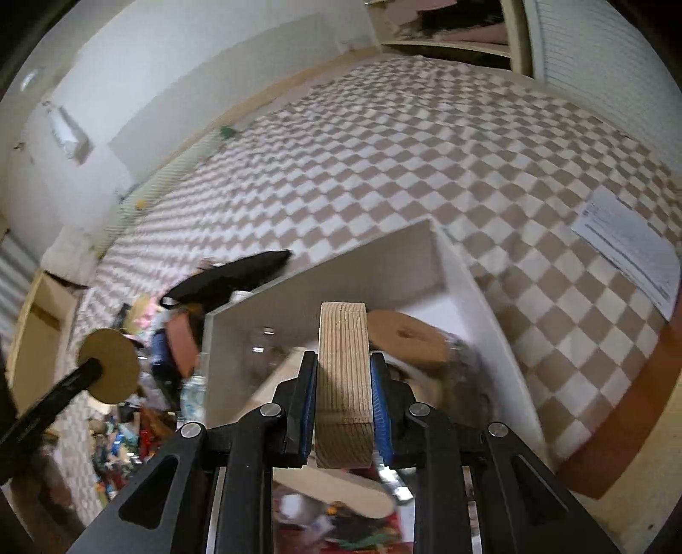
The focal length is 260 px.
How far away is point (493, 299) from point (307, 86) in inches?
46.29

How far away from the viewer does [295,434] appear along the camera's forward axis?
70 mm

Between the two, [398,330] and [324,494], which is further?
[398,330]

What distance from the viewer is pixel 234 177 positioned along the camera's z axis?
0.691m

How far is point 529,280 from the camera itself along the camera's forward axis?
25.9cm

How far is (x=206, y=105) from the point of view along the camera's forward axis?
846mm

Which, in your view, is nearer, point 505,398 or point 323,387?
point 323,387

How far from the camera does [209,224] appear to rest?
606mm

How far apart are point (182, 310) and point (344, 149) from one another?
48.5 centimetres

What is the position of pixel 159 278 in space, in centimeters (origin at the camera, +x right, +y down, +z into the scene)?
(-49.8, -4.1, 58.6)

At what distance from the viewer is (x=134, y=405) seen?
1.187 feet

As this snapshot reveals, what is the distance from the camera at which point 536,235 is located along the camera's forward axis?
279 mm

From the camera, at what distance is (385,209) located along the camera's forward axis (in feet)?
1.339

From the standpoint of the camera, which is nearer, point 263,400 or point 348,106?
point 263,400

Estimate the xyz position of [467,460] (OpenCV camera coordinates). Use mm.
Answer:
(38, 52, 62)

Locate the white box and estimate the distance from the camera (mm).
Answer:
(460,273), 199 mm

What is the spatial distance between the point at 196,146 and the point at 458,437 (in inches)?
49.50

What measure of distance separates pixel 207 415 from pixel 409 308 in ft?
0.824

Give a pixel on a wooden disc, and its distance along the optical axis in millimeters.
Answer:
(408, 337), 235 millimeters
